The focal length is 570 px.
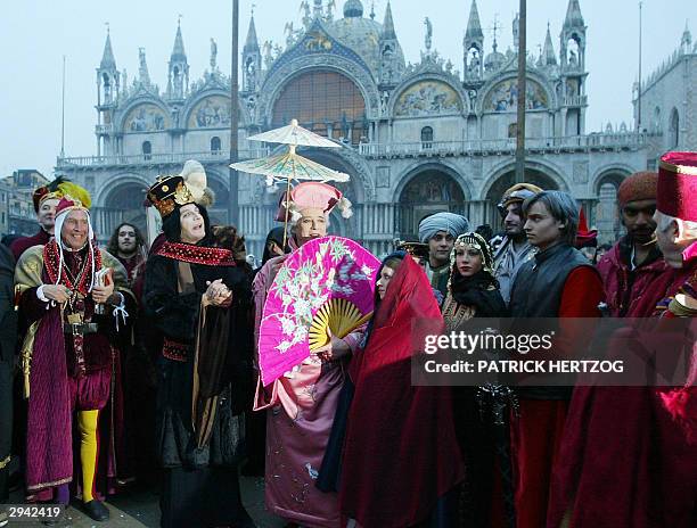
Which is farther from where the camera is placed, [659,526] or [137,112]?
[137,112]

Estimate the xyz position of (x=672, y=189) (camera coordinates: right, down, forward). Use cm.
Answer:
(119, -27, 207)

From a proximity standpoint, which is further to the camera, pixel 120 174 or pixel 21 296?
pixel 120 174

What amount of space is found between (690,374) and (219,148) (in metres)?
30.0

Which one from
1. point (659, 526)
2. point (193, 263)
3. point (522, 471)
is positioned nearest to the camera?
point (659, 526)

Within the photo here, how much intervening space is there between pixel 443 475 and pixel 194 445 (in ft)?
4.79

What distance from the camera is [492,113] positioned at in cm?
2650

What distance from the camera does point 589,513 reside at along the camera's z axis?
2.07 m

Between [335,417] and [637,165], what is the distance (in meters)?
24.3

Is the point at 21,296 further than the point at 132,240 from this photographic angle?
No

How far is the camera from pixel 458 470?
2684 mm

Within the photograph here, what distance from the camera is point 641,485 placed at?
201 cm

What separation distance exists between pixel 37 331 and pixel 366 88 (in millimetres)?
26284

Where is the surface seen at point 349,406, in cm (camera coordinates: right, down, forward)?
(0, 80, 318)

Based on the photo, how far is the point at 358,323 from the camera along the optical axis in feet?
11.3

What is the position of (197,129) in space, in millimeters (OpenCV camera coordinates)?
(-8132, -7273, 30484)

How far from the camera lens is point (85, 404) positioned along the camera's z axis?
3.52m

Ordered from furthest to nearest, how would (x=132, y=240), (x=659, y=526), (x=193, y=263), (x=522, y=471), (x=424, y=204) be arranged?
(x=424, y=204), (x=132, y=240), (x=193, y=263), (x=522, y=471), (x=659, y=526)

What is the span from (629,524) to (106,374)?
3.01 metres

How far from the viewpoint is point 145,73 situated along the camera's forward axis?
32.7 metres

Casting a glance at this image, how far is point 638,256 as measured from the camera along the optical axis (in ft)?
8.63

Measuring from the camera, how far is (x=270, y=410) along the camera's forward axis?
11.1 ft

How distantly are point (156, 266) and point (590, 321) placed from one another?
2.38 m
